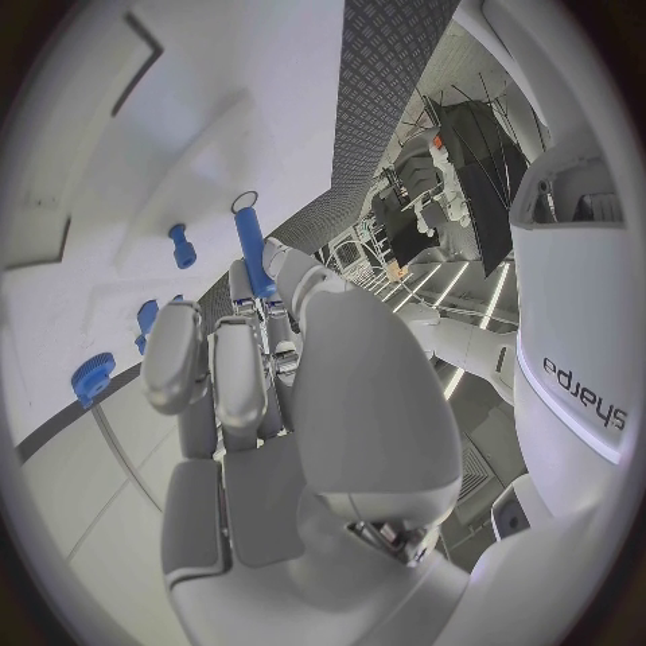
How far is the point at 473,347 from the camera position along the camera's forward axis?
0.328 metres

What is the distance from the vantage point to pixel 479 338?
323 mm

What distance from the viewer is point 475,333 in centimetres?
33.6

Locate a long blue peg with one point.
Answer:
(253, 242)
